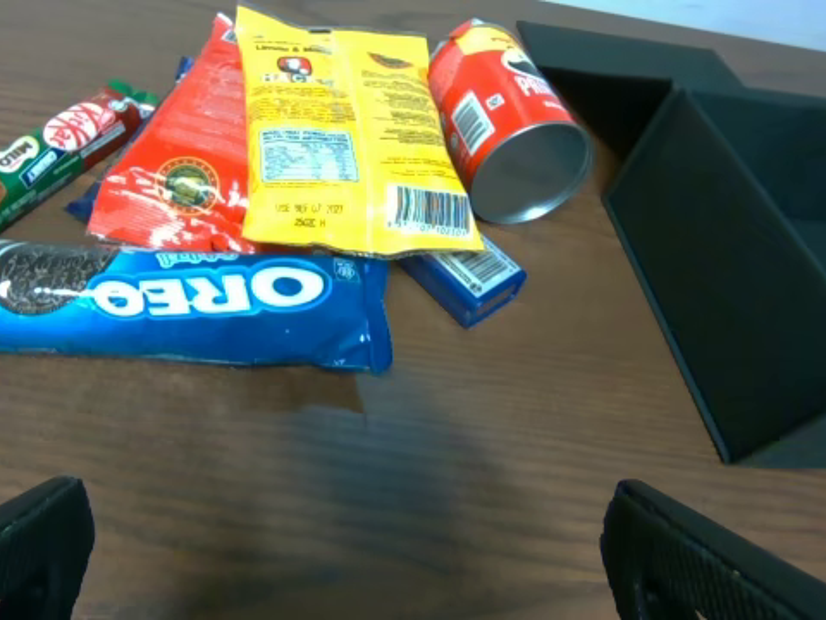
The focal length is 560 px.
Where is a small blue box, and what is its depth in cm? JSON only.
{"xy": [470, 281], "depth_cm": 26.3}
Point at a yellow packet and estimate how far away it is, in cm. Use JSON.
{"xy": [357, 190], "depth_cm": 24.4}
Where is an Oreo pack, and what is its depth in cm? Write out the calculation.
Pixel: (23, 298)
Opposite edges: (143, 355), (145, 250)
Apparent size = √((145 - 143)² + (355 - 250)²) = 105 px
Physical size ≈ 4.1 cm
Distance = focal length × physical size / apparent size = 560 × 4.1 / 105 = 21.9 cm
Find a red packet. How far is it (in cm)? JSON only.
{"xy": [172, 195], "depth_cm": 25.8}
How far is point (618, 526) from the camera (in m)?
0.09
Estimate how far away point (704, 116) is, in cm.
27.5
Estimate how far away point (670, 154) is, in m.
0.29
